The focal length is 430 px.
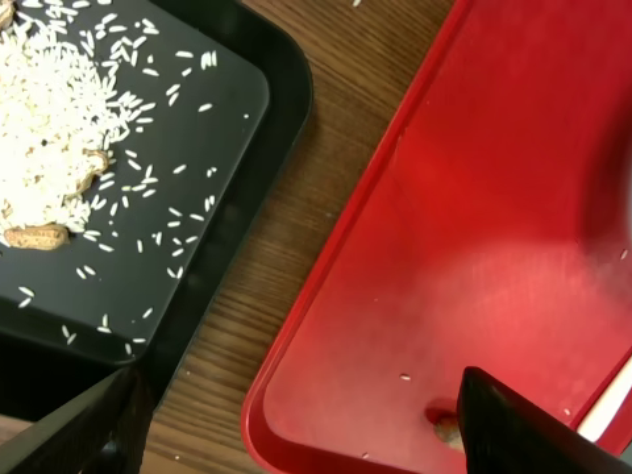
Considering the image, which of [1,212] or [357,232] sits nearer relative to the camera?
[1,212]

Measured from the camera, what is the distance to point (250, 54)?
0.187m

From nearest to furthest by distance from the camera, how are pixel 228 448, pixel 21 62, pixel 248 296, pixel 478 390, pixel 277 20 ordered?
1. pixel 478 390
2. pixel 21 62
3. pixel 277 20
4. pixel 248 296
5. pixel 228 448

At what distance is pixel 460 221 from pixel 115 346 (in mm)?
198

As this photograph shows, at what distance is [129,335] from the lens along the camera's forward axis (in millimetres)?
213

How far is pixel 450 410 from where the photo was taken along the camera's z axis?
11.36 inches

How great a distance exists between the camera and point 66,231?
18.9 cm

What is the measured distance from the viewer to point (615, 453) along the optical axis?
0.351m

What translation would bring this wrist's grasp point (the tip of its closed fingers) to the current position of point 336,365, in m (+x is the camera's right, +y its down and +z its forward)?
(0.015, 0.042, 0.158)

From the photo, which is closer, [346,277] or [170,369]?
[170,369]

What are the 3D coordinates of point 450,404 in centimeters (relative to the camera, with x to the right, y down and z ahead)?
(9.0, 11.3, 28.7)

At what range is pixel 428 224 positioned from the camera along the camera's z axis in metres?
0.241

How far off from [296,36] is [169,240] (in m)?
0.113

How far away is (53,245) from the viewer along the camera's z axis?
7.34 inches

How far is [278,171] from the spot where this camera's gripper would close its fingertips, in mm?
101

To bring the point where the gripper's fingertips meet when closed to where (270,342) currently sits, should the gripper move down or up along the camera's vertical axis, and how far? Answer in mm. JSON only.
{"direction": "down", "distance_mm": 26}

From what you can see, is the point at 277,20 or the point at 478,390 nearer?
the point at 478,390

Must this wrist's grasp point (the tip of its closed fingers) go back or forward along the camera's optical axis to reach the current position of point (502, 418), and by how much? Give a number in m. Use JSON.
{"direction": "back", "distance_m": 0.019}

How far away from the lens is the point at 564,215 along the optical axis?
0.869ft

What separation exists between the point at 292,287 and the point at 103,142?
11.7cm

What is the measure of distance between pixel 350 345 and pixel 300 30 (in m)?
0.170

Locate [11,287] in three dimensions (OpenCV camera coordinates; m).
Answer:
(-0.141, 0.023, 0.191)

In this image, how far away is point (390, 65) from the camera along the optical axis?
0.212 m

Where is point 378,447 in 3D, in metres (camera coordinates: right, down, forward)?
(0.041, 0.138, 0.281)

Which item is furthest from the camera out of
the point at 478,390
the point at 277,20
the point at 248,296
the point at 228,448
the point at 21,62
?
the point at 228,448

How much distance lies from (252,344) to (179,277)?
57mm

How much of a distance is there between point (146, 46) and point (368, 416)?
24.0 cm
